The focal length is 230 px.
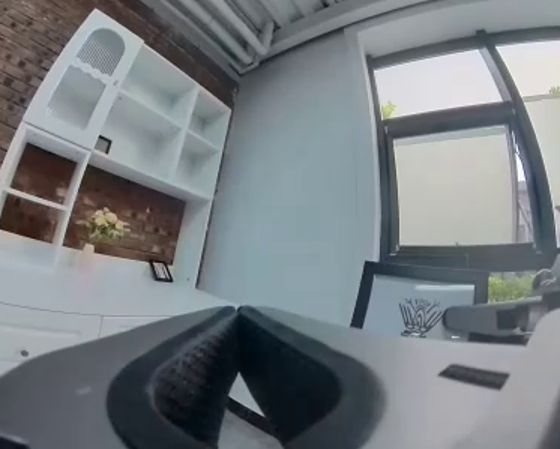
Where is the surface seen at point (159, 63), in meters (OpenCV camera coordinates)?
(-0.605, -0.841, 0.885)

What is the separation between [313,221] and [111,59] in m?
1.28

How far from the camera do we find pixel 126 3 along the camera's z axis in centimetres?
82.1

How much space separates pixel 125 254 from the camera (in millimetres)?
1081

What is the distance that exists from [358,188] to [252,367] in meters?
1.15

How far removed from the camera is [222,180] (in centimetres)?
166.8

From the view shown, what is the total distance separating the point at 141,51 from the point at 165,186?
2.396 feet

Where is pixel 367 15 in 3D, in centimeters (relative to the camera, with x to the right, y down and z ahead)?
(72.5, -147.7, 123.7)

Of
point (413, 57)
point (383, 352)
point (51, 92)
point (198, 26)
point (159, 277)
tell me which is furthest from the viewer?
point (413, 57)

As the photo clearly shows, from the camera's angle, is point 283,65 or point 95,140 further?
point 283,65

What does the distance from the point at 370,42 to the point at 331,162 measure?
1.09m

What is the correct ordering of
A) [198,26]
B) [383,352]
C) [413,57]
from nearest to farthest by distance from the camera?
1. [383,352]
2. [198,26]
3. [413,57]

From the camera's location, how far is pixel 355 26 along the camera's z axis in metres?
1.31

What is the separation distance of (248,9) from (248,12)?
0.088ft

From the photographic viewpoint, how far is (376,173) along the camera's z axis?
44.72 inches

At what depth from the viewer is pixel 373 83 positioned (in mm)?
1426

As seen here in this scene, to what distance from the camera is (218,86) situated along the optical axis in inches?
64.03

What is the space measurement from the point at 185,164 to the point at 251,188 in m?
0.48

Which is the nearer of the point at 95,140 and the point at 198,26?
the point at 95,140

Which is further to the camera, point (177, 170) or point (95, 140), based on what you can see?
point (177, 170)

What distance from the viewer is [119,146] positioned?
93.5 centimetres

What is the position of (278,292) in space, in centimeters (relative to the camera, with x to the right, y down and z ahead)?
(-0.3, 37.9, 127.2)

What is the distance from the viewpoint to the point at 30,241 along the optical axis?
0.61 metres
